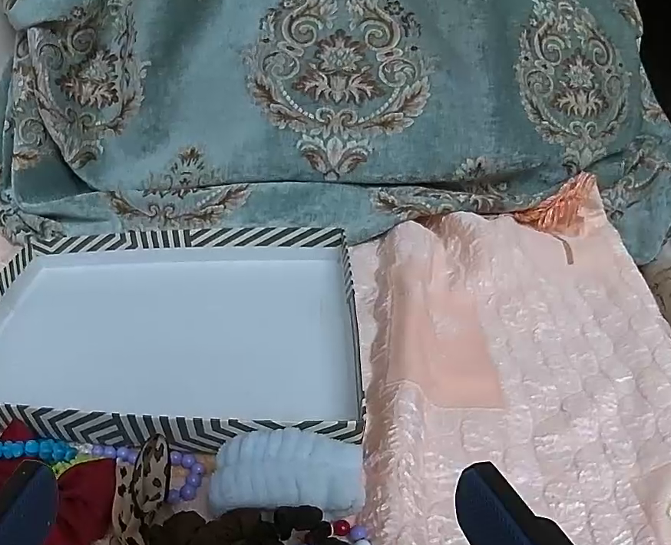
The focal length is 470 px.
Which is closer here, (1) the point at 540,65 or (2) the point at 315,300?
(2) the point at 315,300

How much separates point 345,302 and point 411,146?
234mm

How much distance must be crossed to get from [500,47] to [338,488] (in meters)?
0.488

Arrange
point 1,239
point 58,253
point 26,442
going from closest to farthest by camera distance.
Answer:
point 26,442, point 58,253, point 1,239

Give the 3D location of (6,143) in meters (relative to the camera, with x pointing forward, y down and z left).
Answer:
(0.489, -0.183, 0.412)

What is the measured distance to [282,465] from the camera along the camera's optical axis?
0.230 m

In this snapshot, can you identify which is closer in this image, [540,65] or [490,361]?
[490,361]

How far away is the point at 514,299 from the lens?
0.415m

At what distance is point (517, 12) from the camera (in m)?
0.488

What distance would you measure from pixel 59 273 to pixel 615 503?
0.532 meters

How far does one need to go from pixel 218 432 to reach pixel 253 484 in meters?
0.047

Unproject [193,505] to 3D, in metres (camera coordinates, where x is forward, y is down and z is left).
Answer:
(0.242, 0.135, 0.080)

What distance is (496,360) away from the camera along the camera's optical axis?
1.166ft

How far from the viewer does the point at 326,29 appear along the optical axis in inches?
19.62

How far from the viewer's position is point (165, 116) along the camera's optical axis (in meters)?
0.520

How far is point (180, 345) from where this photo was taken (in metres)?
0.352

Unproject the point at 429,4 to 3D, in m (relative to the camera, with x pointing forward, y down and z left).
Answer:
(0.463, -0.299, -0.116)

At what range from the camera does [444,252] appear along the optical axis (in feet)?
1.557

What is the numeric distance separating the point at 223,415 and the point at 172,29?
17.02 inches

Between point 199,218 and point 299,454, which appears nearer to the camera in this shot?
point 299,454

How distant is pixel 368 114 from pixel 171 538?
1.526ft

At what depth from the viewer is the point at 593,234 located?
0.499 meters

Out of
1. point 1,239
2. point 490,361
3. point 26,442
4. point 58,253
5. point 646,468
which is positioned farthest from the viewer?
point 1,239
